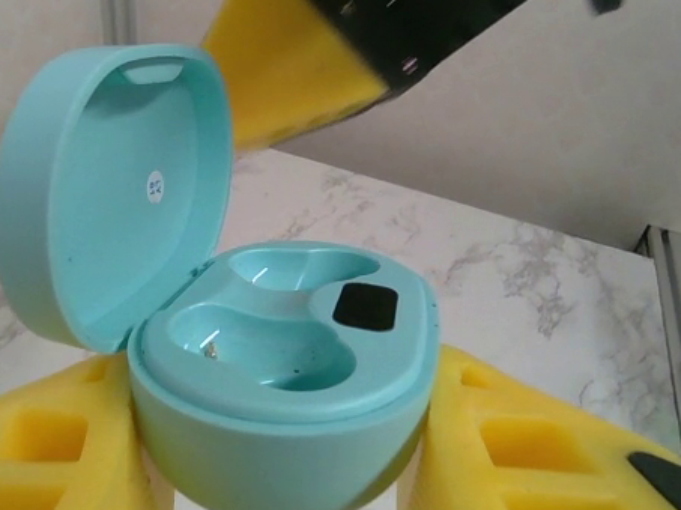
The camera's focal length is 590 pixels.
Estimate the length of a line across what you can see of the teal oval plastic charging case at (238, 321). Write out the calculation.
True size ~ 6.2 cm
Endpoints: (21, 96), (392, 480)
Size in the image = sqrt((392 - 21)**2 + (480 - 96)**2) = 534 px
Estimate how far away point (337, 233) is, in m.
0.626
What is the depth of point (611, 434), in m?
0.065
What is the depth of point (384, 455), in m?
0.066
